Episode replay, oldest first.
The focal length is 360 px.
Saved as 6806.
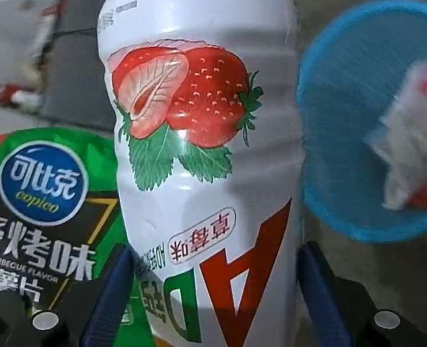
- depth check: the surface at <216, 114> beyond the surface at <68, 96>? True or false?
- False
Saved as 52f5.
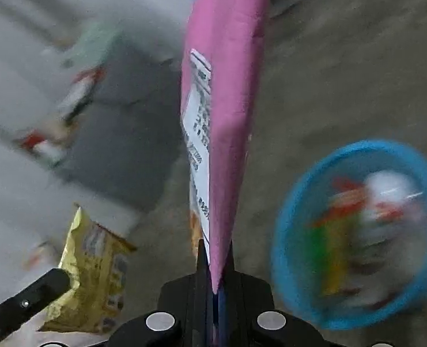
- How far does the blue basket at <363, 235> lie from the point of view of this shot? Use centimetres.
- 42.7cm
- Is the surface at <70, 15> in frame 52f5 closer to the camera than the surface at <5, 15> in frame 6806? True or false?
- False
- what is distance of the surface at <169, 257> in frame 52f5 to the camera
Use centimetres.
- 115.0cm
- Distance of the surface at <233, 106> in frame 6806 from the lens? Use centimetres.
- 9.4cm
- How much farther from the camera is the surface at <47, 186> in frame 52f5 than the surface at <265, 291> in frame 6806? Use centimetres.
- 114.0cm
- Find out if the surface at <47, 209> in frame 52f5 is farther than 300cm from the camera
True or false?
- False
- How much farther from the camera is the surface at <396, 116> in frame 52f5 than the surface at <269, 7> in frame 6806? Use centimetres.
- 59.4cm
